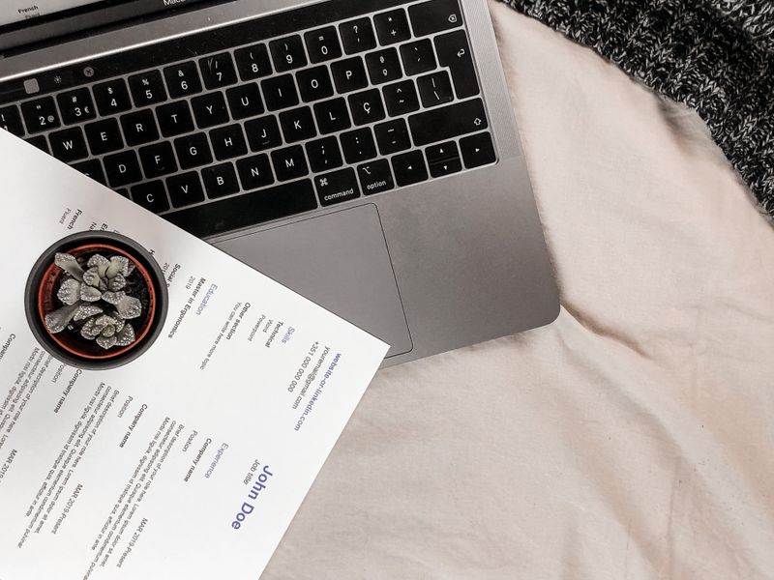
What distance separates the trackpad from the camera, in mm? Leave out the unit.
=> 570
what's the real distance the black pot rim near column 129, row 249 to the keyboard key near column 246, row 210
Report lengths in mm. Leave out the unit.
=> 65
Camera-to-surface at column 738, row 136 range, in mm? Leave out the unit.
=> 604
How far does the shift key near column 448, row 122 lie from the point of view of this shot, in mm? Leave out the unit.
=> 563
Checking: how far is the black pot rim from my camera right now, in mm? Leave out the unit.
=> 531
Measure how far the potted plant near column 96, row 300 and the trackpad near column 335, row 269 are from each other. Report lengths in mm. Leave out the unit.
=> 125
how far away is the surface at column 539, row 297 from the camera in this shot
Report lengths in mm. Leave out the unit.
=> 578
